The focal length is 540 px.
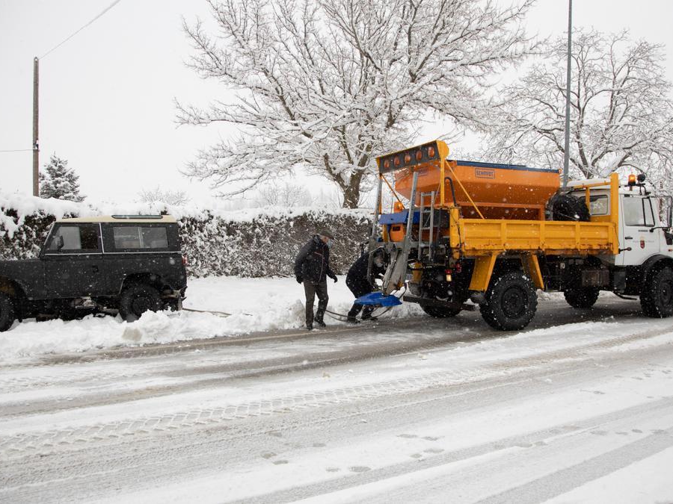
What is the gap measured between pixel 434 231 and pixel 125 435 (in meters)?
6.21

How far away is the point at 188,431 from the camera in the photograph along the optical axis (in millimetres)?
4199

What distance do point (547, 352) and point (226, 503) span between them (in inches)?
213

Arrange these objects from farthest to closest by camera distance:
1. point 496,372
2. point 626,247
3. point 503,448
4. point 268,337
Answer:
point 626,247 > point 268,337 > point 496,372 > point 503,448

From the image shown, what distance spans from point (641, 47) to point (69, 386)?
28.8 metres

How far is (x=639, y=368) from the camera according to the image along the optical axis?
6.21 meters

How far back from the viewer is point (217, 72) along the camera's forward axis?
18131mm

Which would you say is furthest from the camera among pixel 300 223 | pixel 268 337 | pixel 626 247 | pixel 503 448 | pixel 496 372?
pixel 300 223

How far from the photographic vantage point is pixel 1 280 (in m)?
8.74

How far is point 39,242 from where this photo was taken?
12.8 m

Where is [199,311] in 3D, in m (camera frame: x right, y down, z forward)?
(-2.53, 1.11, 9.94)

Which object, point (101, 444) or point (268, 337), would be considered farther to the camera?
point (268, 337)

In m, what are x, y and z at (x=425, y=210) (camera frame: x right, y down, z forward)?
(1.56, -0.73, 9.32)

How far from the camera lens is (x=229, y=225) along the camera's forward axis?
14.9 metres

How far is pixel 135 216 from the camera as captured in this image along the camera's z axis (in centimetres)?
979

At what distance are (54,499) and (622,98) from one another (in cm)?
2858

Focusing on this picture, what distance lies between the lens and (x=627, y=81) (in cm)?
2581

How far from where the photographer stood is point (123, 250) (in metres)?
9.60

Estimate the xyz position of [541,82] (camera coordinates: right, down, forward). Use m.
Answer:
(10.12, -8.37, 26.28)

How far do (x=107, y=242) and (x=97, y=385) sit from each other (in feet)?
15.0

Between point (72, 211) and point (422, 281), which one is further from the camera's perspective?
point (72, 211)

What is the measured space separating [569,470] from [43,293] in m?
8.41

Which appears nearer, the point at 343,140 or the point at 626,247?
the point at 626,247
